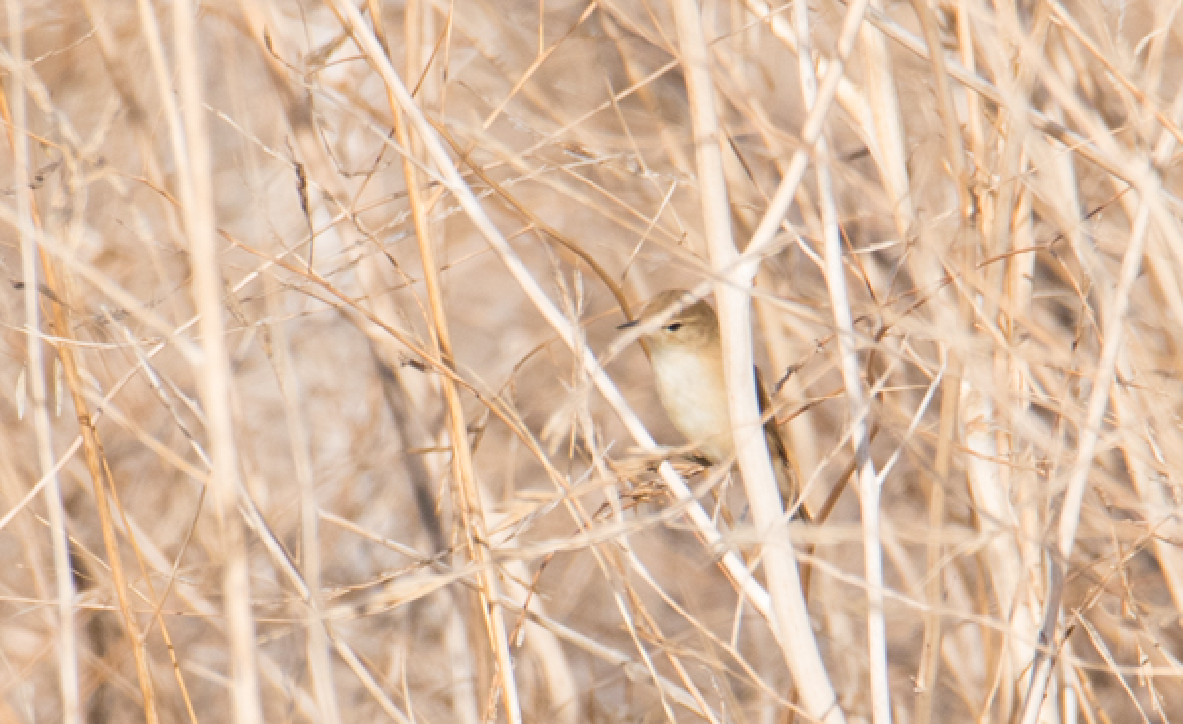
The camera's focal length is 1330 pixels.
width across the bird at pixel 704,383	38mm.
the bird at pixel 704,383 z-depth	499mm.
